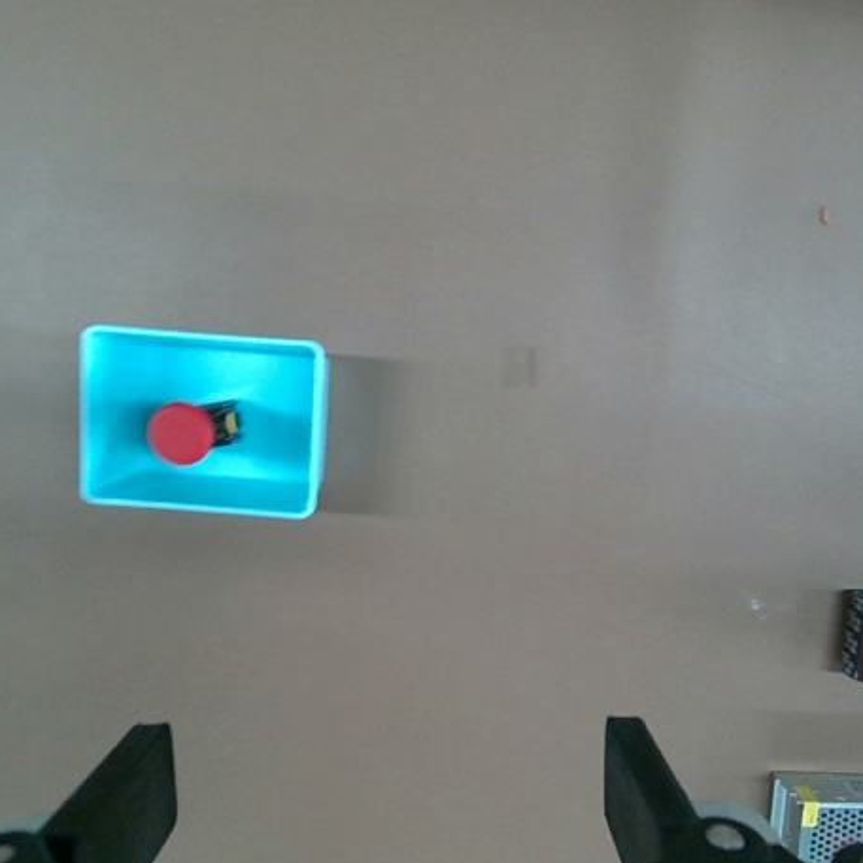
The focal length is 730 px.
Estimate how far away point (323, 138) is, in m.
0.488
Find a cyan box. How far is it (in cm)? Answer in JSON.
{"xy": [293, 427], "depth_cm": 51.5}
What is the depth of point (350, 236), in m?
0.497
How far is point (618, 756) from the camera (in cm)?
13.7
